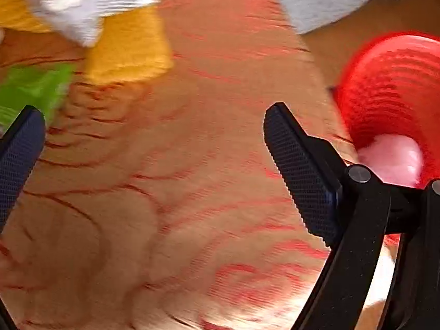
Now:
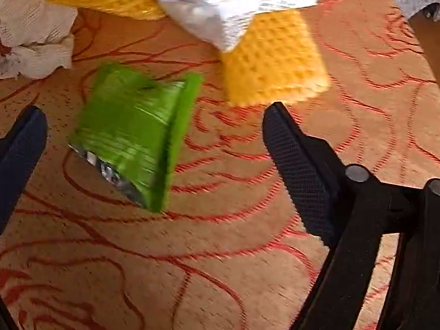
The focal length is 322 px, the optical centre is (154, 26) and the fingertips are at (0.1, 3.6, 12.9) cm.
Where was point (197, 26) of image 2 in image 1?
[64, 31]
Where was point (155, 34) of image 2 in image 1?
[51, 42]
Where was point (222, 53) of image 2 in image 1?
[86, 48]
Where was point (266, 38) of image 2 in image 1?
[117, 33]
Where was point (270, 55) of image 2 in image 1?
[120, 45]
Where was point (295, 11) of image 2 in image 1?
[144, 9]
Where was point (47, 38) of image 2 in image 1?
out of view
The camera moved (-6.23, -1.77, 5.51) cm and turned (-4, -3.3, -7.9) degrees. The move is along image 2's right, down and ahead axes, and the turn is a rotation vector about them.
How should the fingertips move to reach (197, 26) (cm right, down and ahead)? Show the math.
Match in image 1: (64, 31)
Lens distortion: small
Corrected for the turn = (64, 31) rotated by (4, 3.3, 7.9) degrees = (85, -2)
Parallax in x = 85 − 197 = -112 px
Pixels from centre = 85 − 154 = -69 px
Depth = (focal length × move right − pixels from centre × move ahead) / parallax = (322 × (-6.23) − (-69) × 5.51) / (-112) = (-2006.06 − (-380.19)) / (-112) = -1625.87 / (-112) = 14.5 cm
Right of the camera = (x − centre x) × depth / focal length = (197 − 154) × 14.5 / 322 = 1.9 cm
Down from the camera = (y − centre y) × depth / focal length = (26 − 26) × 14.5 / 322 = 0.0 cm
From the fingertips = (right, down, depth) − fingertips = (1.9, 0.0, 14.5) − (0.1, 3.6, 12.9) = (1.8, -3.6, 1.6) cm
If I closed now, would that point be between the fingertips? no
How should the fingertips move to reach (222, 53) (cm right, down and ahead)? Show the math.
Match in image 1: (86, 48)
Lens distortion: small
Corrected for the turn = (86, 48) rotated by (4, 3.3, 7.9) degrees = (104, 17)
Parallax in x = 104 − 222 = -118 px
Pixels from centre = 104 − 154 = -50 px
Depth = (focal length × move right − pixels from centre × move ahead) / parallax = (322 × (-6.23) − (-50) × 5.51) / (-118) = (-2006.06 − (-275.5)) / (-118) = -1730.56 / (-118) = 14.7 cm
Right of the camera = (x − centre x) × depth / focal length = (222 − 154) × 14.7 / 322 = 3.1 cm
Down from the camera = (y − centre y) × depth / focal length = (53 − 26) × 14.7 / 322 = 1.2 cm
From the fingertips = (right, down, depth) − fingertips = (3.1, 1.2, 14.7) − (0.1, 3.6, 12.9) = (3.0, -2.4, 1.8) cm
If I closed now, would that point be between the fingertips? no
